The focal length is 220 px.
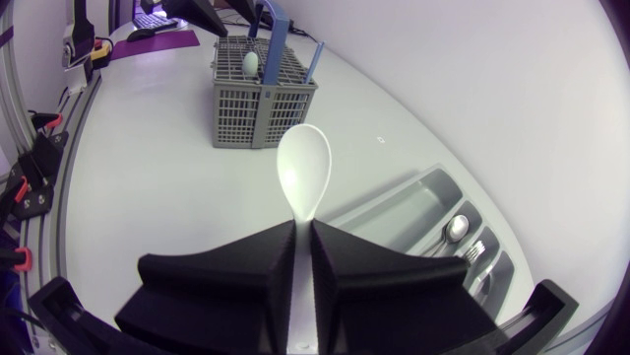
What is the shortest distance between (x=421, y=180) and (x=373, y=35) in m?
0.634

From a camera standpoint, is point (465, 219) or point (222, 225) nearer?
point (222, 225)

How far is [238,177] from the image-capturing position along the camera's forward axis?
1.021 feet

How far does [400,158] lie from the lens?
1.511ft

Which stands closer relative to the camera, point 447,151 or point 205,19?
point 205,19

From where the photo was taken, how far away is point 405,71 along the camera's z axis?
0.661 metres

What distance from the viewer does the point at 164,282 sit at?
39 millimetres

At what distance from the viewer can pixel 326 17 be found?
87.9 cm

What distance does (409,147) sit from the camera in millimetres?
509

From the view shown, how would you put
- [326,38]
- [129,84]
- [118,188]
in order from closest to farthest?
1. [118,188]
2. [129,84]
3. [326,38]

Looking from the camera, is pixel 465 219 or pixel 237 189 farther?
pixel 465 219

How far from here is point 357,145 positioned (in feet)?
1.465

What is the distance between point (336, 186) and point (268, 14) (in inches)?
44.28

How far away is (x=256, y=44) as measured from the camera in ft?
1.241

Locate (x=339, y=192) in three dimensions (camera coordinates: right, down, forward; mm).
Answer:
(51, 41, 343)

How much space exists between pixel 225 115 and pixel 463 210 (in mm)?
439

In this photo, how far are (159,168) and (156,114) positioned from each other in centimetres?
14.1

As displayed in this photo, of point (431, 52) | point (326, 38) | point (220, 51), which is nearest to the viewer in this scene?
point (220, 51)

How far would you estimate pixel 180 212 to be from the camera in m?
0.245

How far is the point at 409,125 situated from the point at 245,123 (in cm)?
47.9

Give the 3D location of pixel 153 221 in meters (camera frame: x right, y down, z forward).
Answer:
(-0.188, 0.068, 0.223)

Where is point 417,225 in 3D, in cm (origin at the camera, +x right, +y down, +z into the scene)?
(18.8, 10.0, 33.6)

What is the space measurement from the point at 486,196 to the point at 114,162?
844mm
